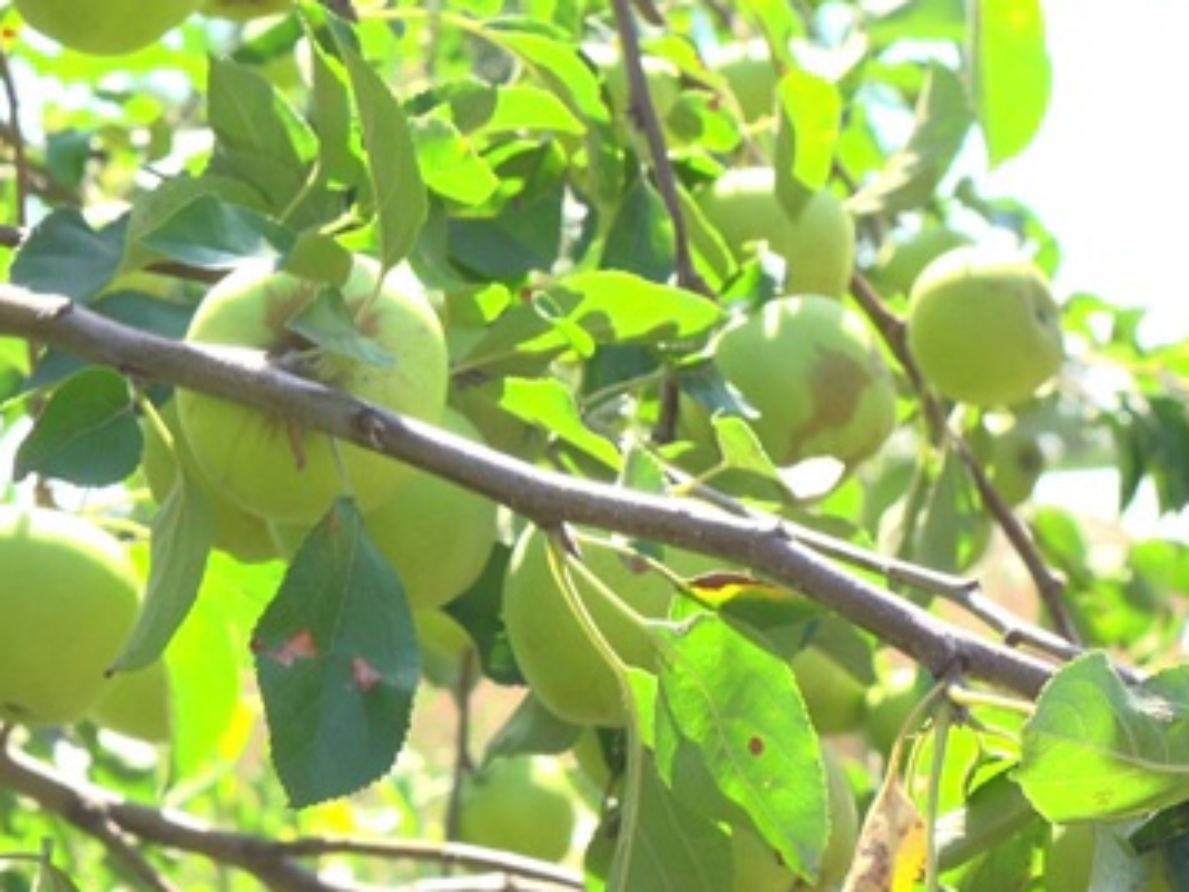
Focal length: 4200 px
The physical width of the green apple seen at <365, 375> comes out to 70 mm.
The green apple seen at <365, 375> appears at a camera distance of 1054 mm.
